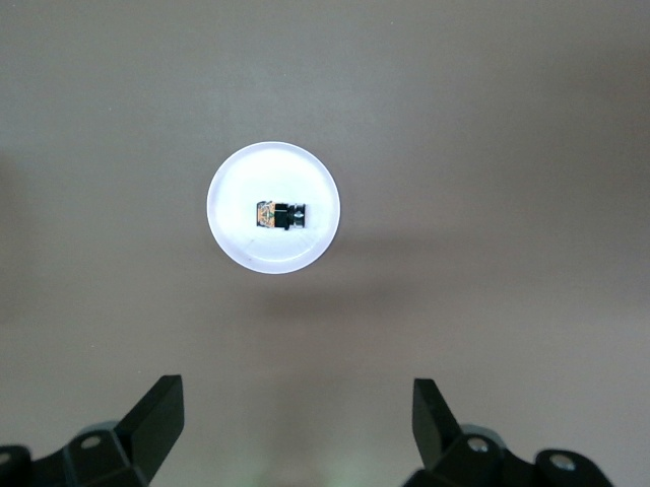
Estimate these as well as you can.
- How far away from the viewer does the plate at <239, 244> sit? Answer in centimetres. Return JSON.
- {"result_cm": 57.0}
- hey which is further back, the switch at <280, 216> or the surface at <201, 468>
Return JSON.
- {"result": "surface at <201, 468>"}
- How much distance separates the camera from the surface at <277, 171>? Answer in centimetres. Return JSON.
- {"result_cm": 55.4}
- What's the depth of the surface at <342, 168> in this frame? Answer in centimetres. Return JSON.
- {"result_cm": 56.1}
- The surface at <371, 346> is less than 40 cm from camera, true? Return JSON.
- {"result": false}
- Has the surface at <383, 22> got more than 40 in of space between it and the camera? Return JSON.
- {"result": false}
